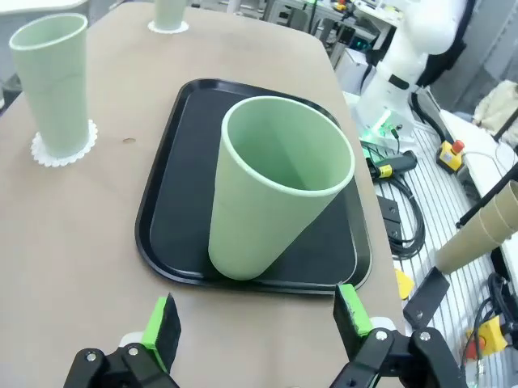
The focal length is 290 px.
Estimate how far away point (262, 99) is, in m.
0.19
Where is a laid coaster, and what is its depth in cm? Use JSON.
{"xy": [38, 149], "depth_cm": 30.3}
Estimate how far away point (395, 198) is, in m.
0.64
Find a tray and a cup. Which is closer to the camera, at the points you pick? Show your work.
Tray: at (329, 254), depth ≈ 32.5 cm
Cup: at (286, 159), depth ≈ 23.5 cm
Depths: 23.5 < 32.5
Closer to the camera: cup
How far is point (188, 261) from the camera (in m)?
0.28
